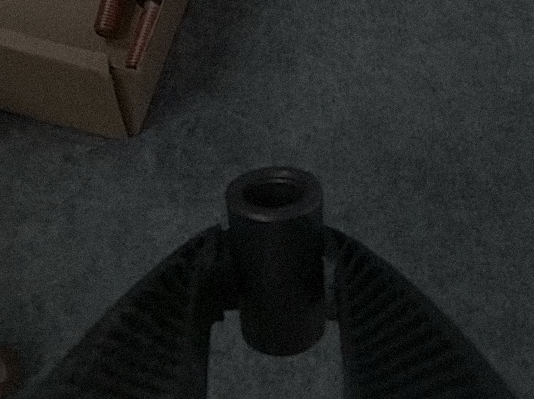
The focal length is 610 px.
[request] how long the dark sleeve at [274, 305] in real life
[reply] Approx. 4.1 cm
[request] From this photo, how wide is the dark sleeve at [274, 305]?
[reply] Approx. 1.8 cm
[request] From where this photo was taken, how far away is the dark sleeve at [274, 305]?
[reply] Approx. 12.7 cm
